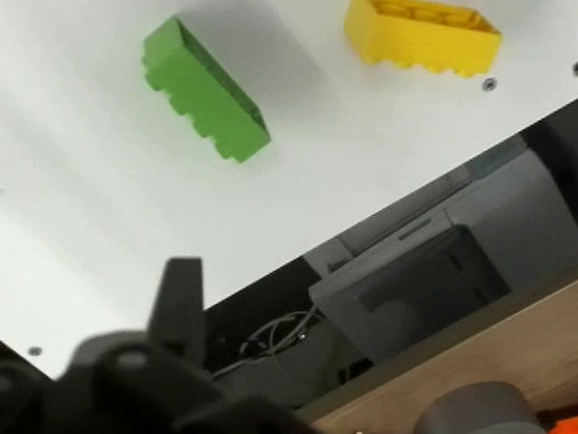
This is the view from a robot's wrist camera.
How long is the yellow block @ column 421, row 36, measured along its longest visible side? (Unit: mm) 70mm
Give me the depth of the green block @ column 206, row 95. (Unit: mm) 324mm
